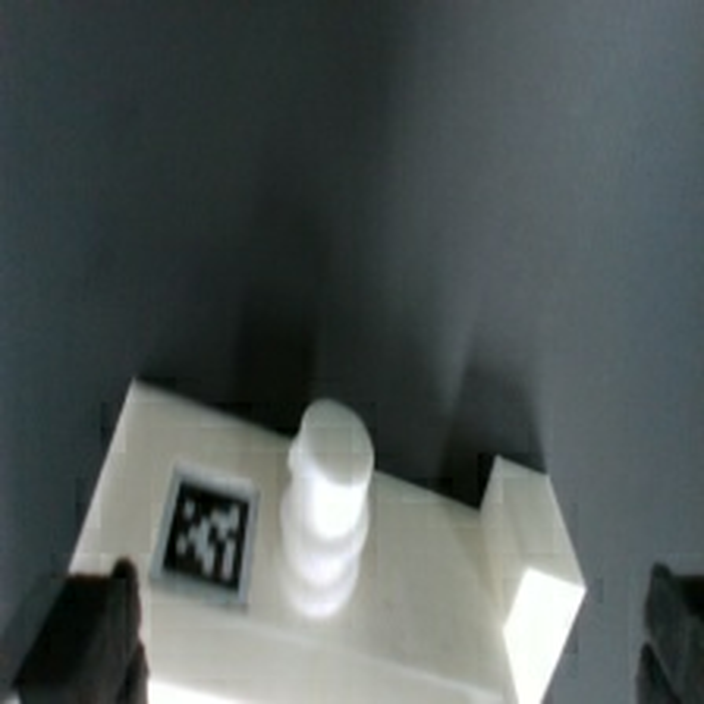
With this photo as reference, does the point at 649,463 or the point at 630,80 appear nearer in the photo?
the point at 630,80

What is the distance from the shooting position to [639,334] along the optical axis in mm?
162

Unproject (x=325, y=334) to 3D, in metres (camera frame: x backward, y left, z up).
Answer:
(-0.159, 0.010, 0.002)

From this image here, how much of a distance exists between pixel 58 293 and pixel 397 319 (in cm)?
10.4

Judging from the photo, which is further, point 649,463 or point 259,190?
point 649,463

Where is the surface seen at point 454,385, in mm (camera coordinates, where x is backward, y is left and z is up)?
(-166, -33, -7)

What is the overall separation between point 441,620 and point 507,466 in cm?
4.5

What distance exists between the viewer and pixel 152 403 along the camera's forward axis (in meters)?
0.16

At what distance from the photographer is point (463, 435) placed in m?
0.17

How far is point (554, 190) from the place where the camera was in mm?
147

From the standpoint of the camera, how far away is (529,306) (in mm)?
158

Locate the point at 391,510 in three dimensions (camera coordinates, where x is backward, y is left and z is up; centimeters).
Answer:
(-16.5, -1.1, -3.1)

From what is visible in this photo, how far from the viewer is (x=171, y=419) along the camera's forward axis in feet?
0.51

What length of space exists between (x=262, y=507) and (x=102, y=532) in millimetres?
41

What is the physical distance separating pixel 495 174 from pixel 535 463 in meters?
0.07

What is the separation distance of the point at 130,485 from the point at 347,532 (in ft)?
0.20

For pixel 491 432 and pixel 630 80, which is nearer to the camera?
pixel 630 80

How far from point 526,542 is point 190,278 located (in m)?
0.12

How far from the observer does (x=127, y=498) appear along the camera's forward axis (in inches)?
5.35

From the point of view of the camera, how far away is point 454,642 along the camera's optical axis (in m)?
0.14

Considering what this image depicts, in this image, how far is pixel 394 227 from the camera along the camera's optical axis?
0.488 ft
